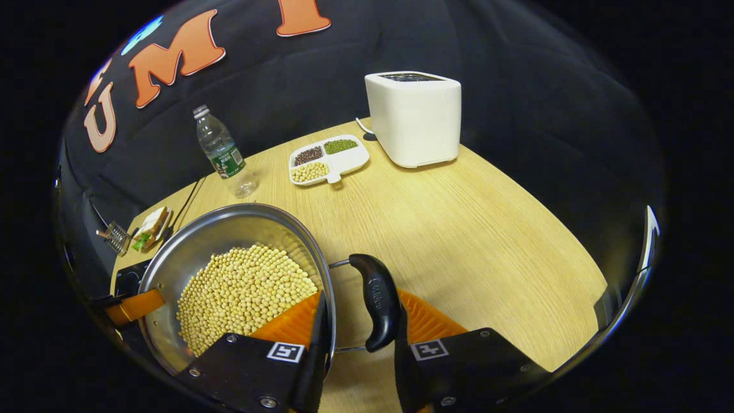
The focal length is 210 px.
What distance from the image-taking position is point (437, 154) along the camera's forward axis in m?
0.297

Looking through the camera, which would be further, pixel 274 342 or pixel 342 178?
pixel 342 178

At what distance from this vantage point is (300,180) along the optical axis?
33.6cm

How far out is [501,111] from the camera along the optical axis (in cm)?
50.6

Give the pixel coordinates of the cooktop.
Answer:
[128, 281]

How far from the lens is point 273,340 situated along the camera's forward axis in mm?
69

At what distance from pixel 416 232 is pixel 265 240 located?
0.577 feet

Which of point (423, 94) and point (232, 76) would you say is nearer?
point (423, 94)

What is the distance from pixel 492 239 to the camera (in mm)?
206

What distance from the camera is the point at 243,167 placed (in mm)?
343

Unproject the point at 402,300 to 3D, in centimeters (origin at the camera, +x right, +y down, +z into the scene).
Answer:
(2.3, 6.6, 11.5)

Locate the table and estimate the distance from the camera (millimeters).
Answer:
[456,223], 234 millimeters

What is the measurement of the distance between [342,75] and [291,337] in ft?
2.189

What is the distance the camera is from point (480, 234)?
21.5cm

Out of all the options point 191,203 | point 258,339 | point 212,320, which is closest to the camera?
point 258,339

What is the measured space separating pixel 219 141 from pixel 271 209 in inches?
9.32

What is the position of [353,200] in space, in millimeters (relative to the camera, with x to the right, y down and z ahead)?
(-20, -11, 299)

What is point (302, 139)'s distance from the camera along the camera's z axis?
534mm

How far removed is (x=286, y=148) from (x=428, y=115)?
0.398m
